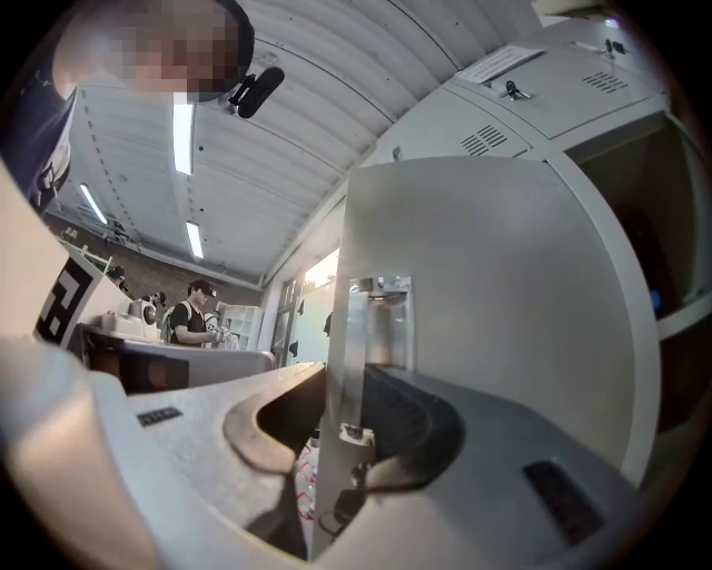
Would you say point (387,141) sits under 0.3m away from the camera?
no
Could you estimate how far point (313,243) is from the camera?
about 233.0cm
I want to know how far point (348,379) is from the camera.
about 9.9cm
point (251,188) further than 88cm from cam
yes
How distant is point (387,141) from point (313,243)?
about 200.4cm
